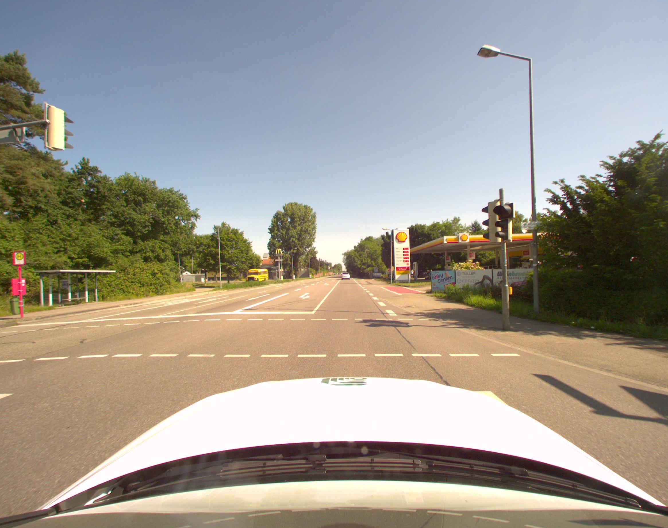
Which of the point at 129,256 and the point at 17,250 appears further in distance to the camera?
the point at 129,256

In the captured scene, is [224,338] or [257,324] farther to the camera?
[257,324]

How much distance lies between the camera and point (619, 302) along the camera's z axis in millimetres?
7420

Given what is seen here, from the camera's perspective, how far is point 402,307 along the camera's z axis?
39.2 feet

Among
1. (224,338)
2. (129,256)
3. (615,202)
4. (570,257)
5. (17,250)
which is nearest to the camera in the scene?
(224,338)

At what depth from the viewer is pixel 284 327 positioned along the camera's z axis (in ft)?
25.8

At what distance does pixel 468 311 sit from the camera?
10.4 m

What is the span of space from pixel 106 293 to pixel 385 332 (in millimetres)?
25597

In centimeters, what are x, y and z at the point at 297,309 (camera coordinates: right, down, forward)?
(-154, 191, 1189)

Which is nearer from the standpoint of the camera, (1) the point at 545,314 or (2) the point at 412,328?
(2) the point at 412,328

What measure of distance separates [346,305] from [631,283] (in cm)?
928

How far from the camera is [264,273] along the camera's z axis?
6059 centimetres

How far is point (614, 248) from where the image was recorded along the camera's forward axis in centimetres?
744

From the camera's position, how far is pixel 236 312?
11.1m

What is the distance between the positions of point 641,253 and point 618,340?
2.91 meters

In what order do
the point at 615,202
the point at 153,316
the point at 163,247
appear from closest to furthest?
the point at 615,202, the point at 153,316, the point at 163,247

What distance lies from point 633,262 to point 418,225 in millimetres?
62772

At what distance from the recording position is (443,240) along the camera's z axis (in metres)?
34.4

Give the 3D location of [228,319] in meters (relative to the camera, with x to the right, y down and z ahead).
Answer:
(-3.48, 1.85, 9.30)

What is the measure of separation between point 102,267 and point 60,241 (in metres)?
3.81

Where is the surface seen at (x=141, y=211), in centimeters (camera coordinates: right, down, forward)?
(-2163, -580, 3206)

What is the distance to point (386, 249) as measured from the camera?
68954 mm

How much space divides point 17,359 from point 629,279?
47.3 ft
